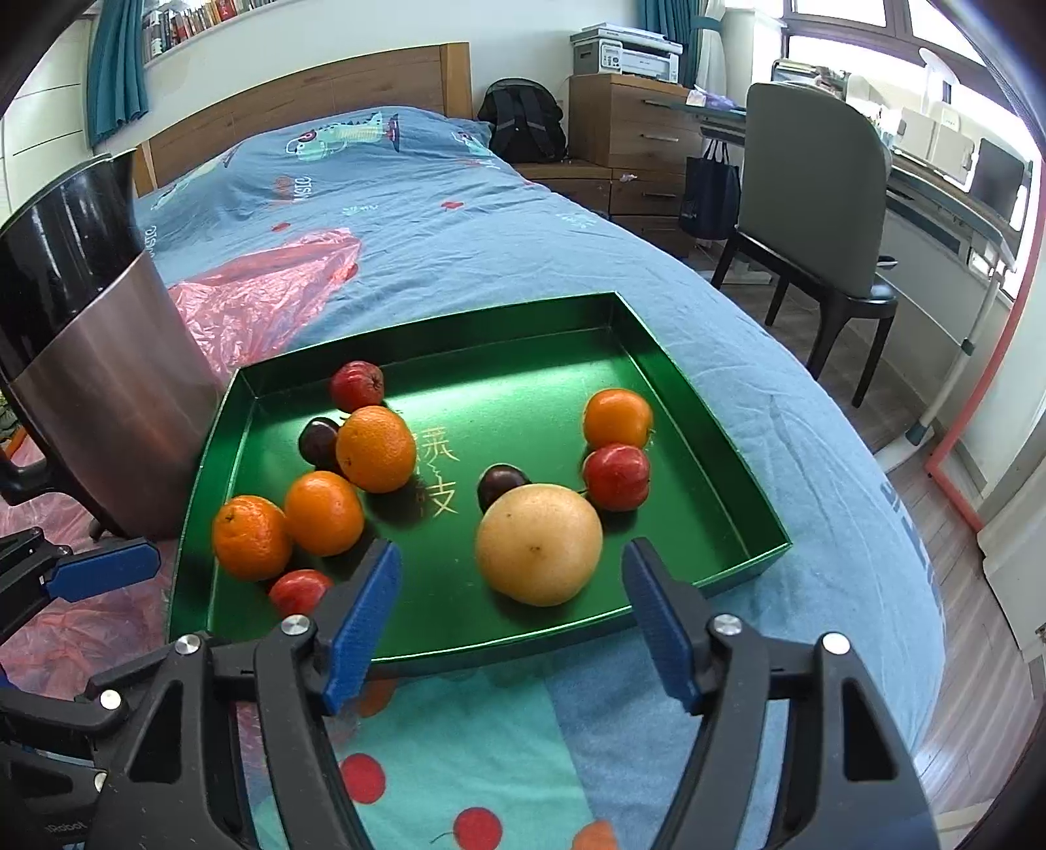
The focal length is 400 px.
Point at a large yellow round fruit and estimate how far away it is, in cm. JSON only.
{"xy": [539, 538], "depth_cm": 14.4}
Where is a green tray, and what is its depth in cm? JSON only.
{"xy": [495, 385], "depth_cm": 26.6}
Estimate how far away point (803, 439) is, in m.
0.211
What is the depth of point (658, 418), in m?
0.238
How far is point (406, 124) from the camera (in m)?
0.975
